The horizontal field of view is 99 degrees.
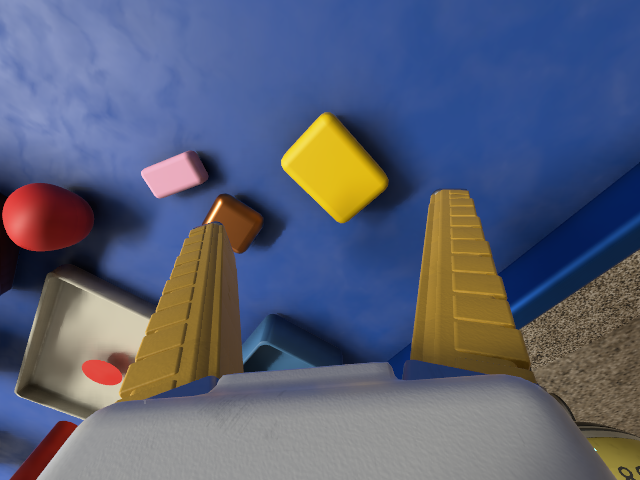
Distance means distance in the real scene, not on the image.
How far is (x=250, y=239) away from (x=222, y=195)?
0.151 ft

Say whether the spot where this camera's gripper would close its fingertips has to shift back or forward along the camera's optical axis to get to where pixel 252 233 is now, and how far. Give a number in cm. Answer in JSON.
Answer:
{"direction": "forward", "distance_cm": 8.1}

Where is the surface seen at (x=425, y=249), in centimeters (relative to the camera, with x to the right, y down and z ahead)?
(4.0, 0.4, 10.4)

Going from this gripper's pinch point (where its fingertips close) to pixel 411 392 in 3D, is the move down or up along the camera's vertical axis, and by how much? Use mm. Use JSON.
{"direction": "down", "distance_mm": 33}

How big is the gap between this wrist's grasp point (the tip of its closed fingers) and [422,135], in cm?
12.6

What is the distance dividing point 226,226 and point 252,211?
2.7 cm

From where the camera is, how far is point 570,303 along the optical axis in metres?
1.312

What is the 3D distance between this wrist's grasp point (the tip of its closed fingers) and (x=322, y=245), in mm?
110

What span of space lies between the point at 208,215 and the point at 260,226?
47 mm

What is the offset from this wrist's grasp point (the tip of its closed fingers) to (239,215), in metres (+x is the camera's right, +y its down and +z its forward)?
(-0.075, -0.013, 0.072)

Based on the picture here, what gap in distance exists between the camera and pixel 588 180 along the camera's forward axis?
23.8 centimetres

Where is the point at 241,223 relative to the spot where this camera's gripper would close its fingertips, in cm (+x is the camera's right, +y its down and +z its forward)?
(-7.4, -0.6, 7.5)

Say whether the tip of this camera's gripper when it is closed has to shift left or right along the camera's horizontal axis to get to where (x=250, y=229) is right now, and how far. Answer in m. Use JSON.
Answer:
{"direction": "left", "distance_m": 0.066}

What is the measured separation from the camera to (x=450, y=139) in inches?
8.91

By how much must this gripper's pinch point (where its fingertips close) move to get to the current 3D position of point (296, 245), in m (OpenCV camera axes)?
(-0.028, 0.014, 0.110)

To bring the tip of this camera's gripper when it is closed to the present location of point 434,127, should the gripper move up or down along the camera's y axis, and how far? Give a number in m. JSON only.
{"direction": "up", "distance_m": 0.083}

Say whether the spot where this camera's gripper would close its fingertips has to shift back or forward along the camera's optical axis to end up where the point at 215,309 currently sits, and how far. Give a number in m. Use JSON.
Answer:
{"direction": "back", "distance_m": 0.075}

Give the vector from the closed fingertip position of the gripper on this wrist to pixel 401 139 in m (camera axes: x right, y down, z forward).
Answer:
(0.064, -0.075, 0.060)

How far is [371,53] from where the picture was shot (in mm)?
201

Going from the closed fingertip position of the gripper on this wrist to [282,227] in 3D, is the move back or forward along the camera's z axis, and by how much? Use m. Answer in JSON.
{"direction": "forward", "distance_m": 0.101}
